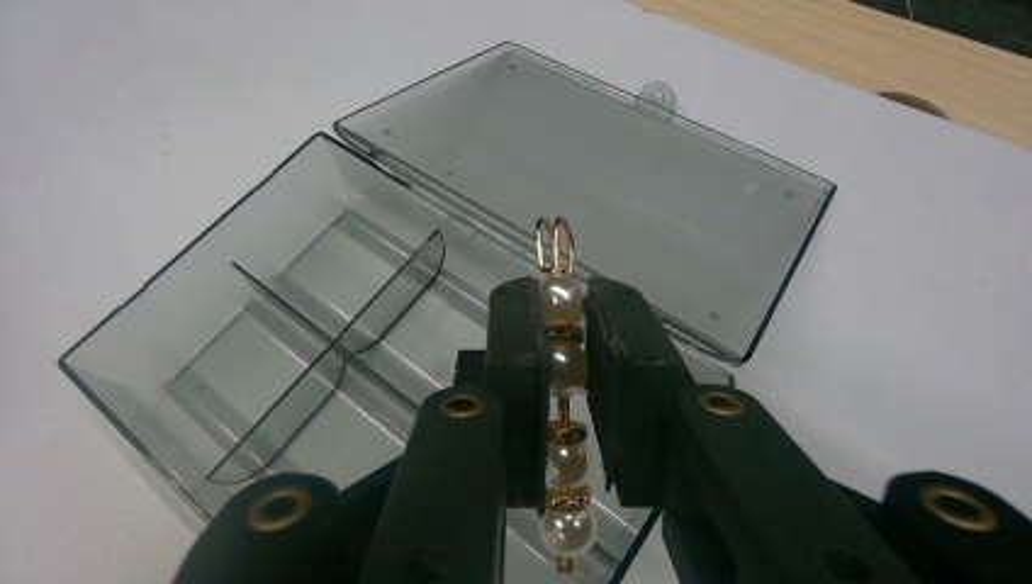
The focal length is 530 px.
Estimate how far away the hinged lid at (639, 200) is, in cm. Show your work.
Actual size ≈ 21.0 cm
Endpoints: (413, 85), (788, 276)
Size in pixels = √((788 - 413)² + (276 - 85)²) = 421 px
Distance = focal length × actual size / size in pixels = 530 × 21.0 / 421 = 26.4 cm
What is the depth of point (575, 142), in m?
0.259
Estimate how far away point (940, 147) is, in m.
0.241
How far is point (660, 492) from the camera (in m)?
0.077
